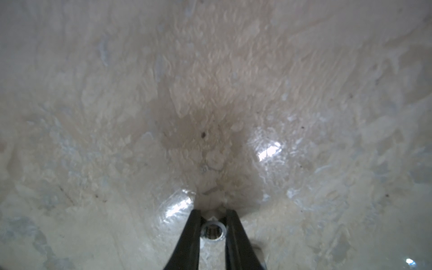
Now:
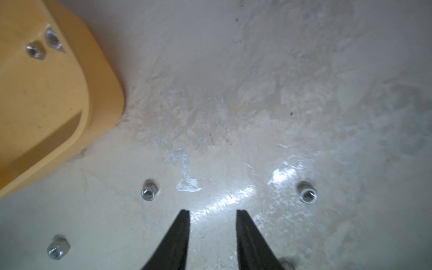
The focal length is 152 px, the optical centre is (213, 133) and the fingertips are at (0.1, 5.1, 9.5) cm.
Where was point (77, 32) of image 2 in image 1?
out of view
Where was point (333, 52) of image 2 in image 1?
out of view
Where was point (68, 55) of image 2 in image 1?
out of view
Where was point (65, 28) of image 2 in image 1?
out of view
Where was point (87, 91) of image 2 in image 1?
out of view
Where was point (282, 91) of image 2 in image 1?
[175, 89]
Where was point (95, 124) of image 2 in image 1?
out of view
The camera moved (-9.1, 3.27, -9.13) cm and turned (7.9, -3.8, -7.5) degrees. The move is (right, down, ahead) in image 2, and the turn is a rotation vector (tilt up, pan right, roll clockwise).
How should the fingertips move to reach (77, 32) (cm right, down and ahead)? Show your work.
Same point in image 1: out of view, so can't triangulate
Estimated depth ≈ 15.1 cm
Right of the camera ≈ -13.6 cm
Down from the camera ≈ -9.4 cm
From the fingertips = (right, down, depth) - fingertips = (-13.6, -9.4, 15.1) - (0.1, 5.1, 9.5) = (-13.7, -14.5, 5.6) cm
Would the fingertips close on that exact spot? no
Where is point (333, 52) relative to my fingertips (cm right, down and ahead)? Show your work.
Same point in image 1: out of view, so can't triangulate
Estimated depth ≈ 16.1 cm
Right of the camera ≈ 12.7 cm
Down from the camera ≈ -8.0 cm
From the fingertips = (right, down, depth) - fingertips = (12.7, -8.0, 16.1) - (0.1, 5.1, 9.5) = (12.6, -13.1, 6.6) cm
Would the fingertips close on that exact spot? no
